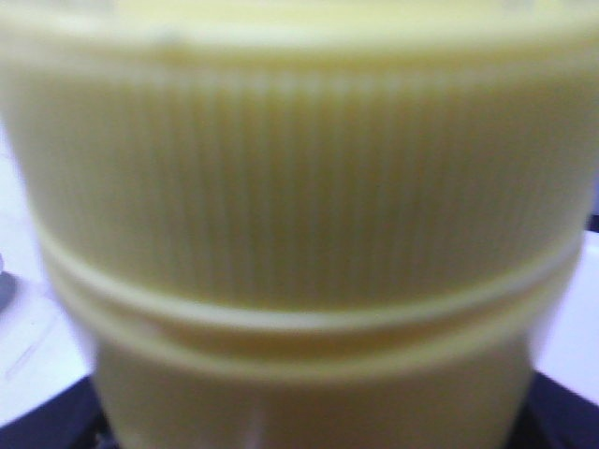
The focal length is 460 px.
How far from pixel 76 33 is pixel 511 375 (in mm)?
172

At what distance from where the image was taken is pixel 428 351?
0.299 feet

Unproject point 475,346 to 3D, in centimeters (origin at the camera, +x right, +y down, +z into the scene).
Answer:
(5.9, 4.4, 15.2)

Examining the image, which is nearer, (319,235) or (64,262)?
(319,235)

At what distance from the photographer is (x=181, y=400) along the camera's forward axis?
0.07 m

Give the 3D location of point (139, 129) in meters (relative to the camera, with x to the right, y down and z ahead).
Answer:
(-0.049, -0.026, 0.145)

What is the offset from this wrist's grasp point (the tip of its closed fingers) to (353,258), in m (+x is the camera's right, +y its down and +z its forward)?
(0.014, -0.019, 0.019)

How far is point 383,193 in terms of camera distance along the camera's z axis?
135 mm

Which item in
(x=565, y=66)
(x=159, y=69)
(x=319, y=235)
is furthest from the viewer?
(x=565, y=66)

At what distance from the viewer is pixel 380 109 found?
0.14 m

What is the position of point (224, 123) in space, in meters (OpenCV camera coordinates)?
(-0.022, -0.027, 0.138)

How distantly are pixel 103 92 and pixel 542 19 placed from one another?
17.9cm

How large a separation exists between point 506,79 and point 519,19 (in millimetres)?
55

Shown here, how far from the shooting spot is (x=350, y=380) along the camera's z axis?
9.2 cm

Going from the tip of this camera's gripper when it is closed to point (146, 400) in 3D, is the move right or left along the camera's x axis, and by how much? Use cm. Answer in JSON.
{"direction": "left", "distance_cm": 2.7}

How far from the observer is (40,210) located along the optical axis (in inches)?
7.22

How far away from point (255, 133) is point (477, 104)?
7.3cm

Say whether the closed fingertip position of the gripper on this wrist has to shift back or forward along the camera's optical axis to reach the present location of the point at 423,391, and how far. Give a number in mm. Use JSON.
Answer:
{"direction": "back", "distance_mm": 39}

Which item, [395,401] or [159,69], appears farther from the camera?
[159,69]

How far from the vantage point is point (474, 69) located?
15.2 centimetres

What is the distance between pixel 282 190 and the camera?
0.13 meters

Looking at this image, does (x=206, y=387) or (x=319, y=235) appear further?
(x=319, y=235)

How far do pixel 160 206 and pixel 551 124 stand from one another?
144 millimetres

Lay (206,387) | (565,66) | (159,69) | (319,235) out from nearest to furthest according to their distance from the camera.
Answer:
(206,387) → (319,235) → (159,69) → (565,66)

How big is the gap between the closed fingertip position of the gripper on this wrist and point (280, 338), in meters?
0.02

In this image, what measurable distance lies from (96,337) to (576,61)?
0.663 feet

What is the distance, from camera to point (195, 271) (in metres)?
0.14
